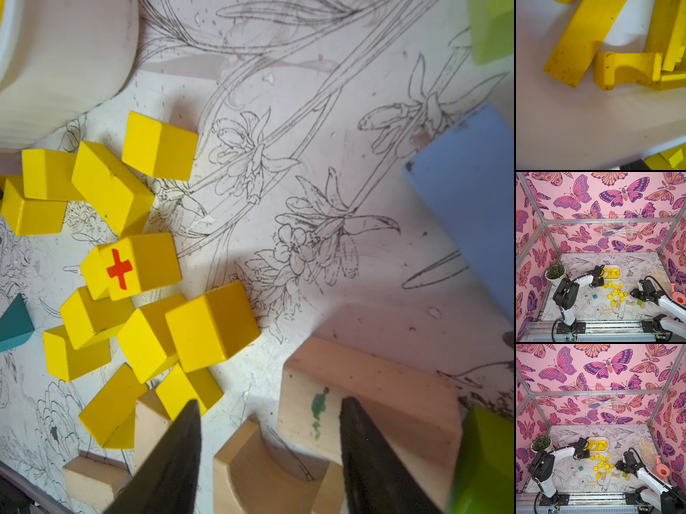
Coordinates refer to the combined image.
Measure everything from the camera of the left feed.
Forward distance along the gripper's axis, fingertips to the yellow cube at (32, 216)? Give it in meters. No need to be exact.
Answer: ~0.14 m
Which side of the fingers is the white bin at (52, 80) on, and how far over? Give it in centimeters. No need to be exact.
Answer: 11 cm left
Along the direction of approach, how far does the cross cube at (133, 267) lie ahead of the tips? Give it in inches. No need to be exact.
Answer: ~3 in
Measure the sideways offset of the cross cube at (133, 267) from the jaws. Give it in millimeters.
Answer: 72 mm left
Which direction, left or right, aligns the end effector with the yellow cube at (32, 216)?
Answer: Left
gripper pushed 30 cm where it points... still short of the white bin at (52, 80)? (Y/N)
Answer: N
